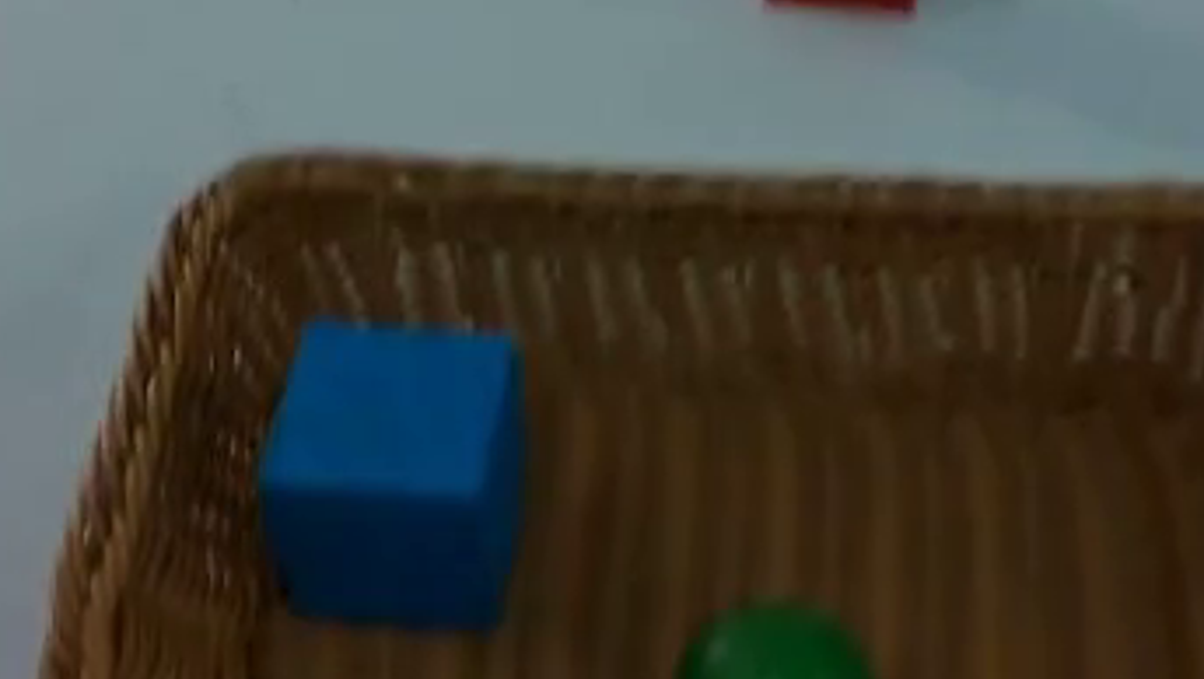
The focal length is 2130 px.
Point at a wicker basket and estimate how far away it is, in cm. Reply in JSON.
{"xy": [1100, 449], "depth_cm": 53.7}
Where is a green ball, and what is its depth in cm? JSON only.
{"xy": [768, 666], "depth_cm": 44.1}
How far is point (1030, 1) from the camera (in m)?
0.696
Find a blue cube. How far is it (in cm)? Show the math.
Location: (393, 449)
Opposite edges: (380, 622), (402, 332)
Apparent size = √((402 - 380)² + (622 - 332)²) = 291 px
Physical size ≈ 6.7 cm
Depth = focal length × physical size / apparent size = 2130 × 6.7 / 291 = 49.0 cm
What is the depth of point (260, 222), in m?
0.536
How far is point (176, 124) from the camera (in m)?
0.654
